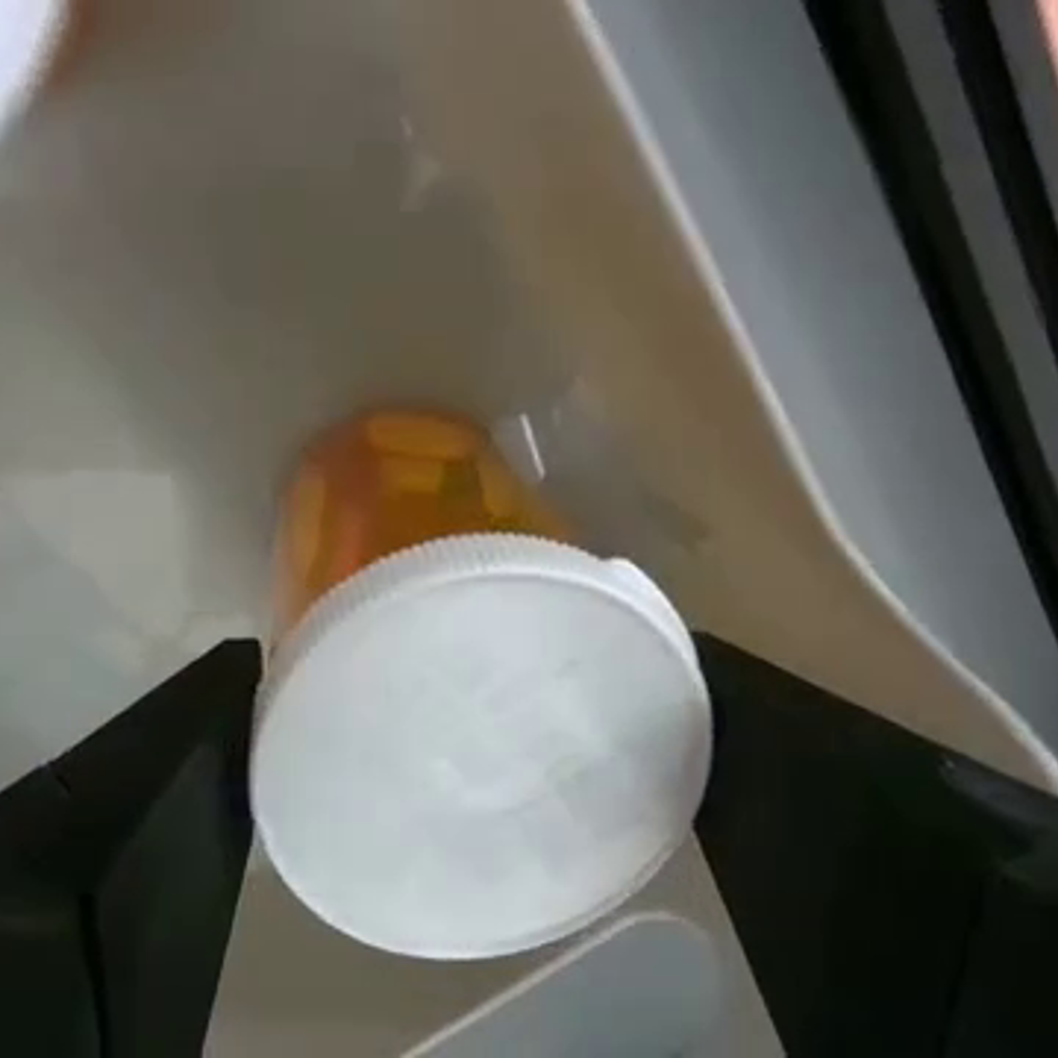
The real width of the white cap at (x=480, y=759) is roughly 4.3 centimetres.
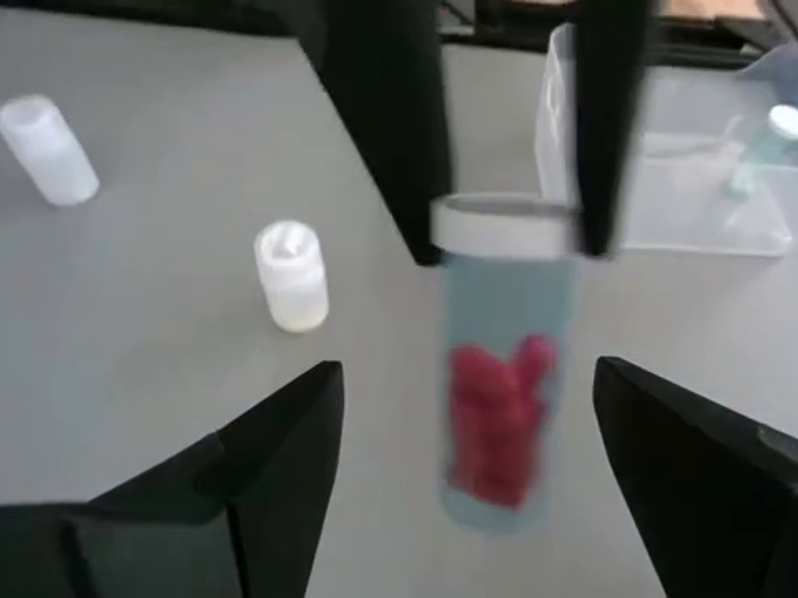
The real width of the small white-capped bottle at (x=290, y=263) is roughly 3.2 centimetres.
